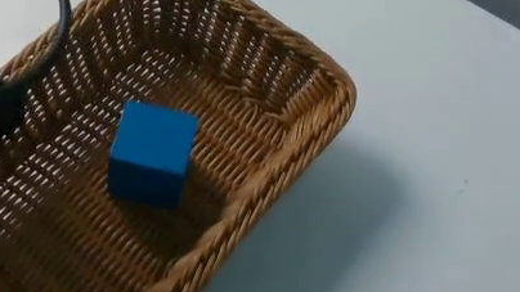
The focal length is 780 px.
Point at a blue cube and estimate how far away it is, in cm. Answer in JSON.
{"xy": [151, 151], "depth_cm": 52.7}
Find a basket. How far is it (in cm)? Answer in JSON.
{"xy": [85, 273], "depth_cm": 54.3}
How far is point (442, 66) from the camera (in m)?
0.65
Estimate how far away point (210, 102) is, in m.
0.62
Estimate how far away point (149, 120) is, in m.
0.54
